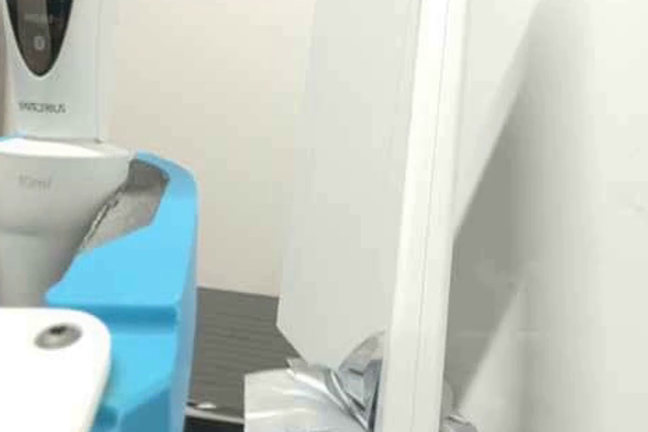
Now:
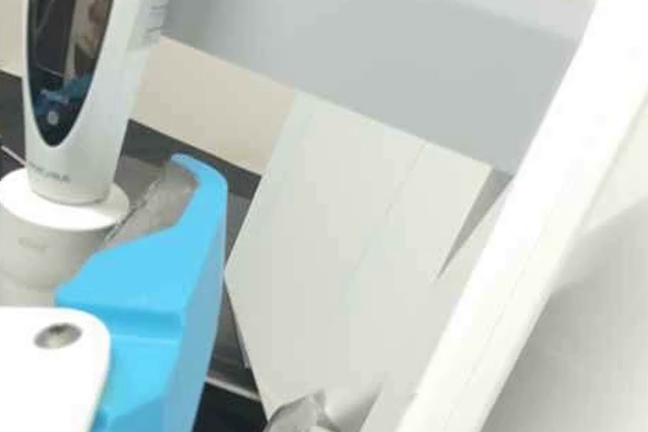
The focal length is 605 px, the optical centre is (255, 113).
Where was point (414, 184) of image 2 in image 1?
[400, 106]
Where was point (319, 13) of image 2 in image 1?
out of view
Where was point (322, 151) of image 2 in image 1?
[330, 146]
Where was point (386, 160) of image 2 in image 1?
[377, 109]
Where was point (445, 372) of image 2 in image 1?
[423, 84]
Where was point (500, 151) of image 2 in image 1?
out of view
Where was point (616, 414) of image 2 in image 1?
[578, 146]
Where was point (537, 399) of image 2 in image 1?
[530, 185]
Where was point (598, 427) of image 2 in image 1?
[571, 165]
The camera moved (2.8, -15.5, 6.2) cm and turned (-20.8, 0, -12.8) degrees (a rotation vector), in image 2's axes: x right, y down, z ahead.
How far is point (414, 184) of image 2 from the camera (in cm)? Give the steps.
In image 1: (400, 106)
Lens distortion: small
Corrected for the turn = (400, 106) rotated by (20.8, 0, 12.8) degrees = (433, -87)
Parallax in y = -87 - 184 = -271 px
Pixels from centre = -87 - 113 = -200 px
Depth = (focal length · move down - pixels from centre · move ahead) / parallax = (605 · (-15.5) - (-200) · 6.2) / (-271) = (-9377.5 - (-1240)) / (-271) = -8137.5 / (-271) = 30.0 cm
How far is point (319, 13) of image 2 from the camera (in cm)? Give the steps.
In image 1: out of view, so can't triangulate
Depth by eye ≈ 16.9 cm
